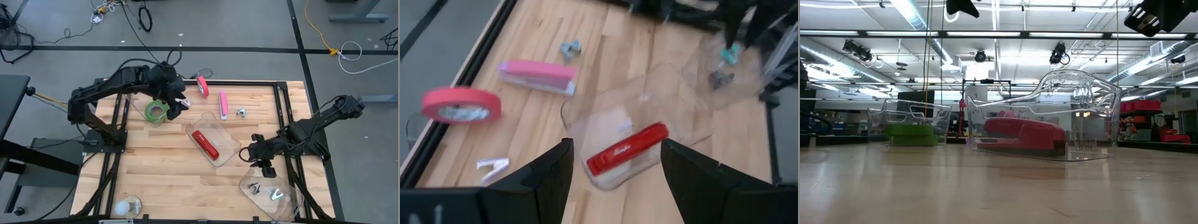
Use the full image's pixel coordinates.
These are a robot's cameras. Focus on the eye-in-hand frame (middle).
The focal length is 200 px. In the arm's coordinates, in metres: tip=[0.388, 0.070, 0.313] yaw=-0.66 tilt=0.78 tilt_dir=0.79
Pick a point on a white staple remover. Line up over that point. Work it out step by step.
White staple remover: pixel (502, 163)
Going straight down, the gripper lands at: (588, 189)
Offset right in the picture ≈ -0.168 m
Offset up in the picture ≈ 0.045 m
Picture right, in the arm's axes = (cos(yaw), sin(yaw)) = (cos(-0.66), sin(-0.66)) = (0.790, -0.613)
Picture up, in the arm's axes = (-sin(yaw), cos(yaw)) = (0.613, 0.790)
Move = offset right × picture right + offset up × picture up = -0.168 × (0.790, -0.613) + 0.045 × (0.613, 0.790) = (-0.105, 0.139) m
Goal = tip + move = (0.388, 0.070) + (-0.105, 0.139) = (0.283, 0.209) m
Length of the move = √((-0.105)² + 0.139²) = 0.174 m
Lined up before the move (within 0.02 m)? 0.174 ≥ 0.02, so no
